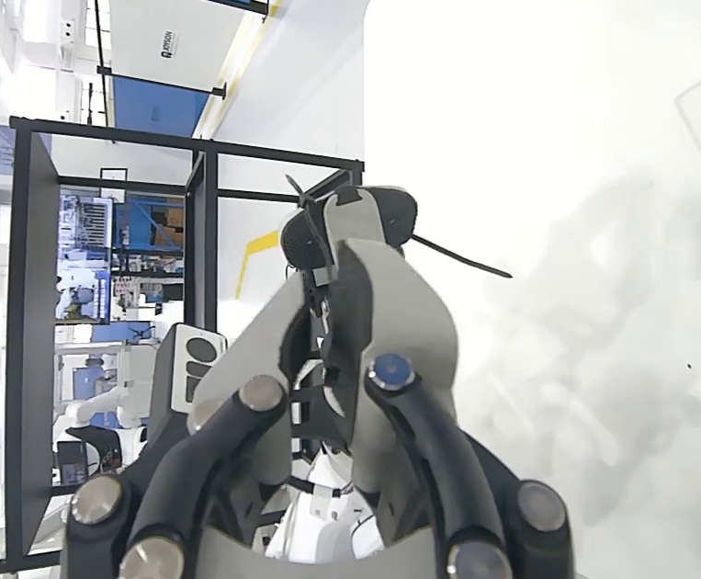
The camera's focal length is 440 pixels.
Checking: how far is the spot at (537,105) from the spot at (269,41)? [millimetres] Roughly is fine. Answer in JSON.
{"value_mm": 3329}
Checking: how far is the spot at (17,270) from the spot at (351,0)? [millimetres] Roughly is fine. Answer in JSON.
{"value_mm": 1948}
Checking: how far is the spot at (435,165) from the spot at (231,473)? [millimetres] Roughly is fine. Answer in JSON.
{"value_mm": 441}
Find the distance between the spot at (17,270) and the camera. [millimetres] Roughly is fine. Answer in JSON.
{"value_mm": 668}
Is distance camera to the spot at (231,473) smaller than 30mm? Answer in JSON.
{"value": false}
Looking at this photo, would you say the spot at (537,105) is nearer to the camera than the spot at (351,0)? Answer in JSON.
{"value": true}
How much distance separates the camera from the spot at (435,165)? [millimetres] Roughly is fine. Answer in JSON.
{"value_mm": 472}
